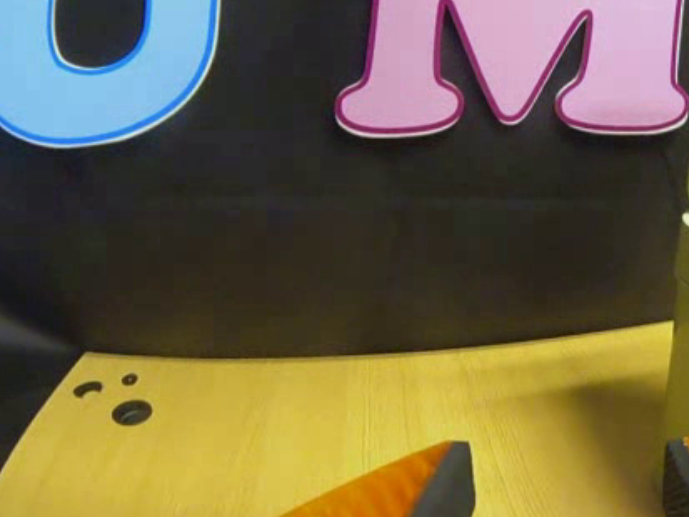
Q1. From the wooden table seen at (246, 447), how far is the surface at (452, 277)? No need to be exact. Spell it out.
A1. Two hundred ninety-five millimetres.

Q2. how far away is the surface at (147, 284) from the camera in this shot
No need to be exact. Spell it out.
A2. Five hundred sixty-five millimetres.

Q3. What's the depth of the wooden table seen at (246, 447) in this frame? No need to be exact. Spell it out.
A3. Five hundred two millimetres.

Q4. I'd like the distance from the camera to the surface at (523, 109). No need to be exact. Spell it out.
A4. Four hundred forty-six millimetres.

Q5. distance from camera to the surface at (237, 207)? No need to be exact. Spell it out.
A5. Five hundred twelve millimetres.

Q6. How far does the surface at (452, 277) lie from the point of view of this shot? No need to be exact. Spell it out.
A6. Five hundred fifty-three millimetres.

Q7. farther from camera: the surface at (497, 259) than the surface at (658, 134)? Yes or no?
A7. Yes.

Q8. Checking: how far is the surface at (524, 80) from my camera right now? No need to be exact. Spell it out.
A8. Four hundred thirty-four millimetres.

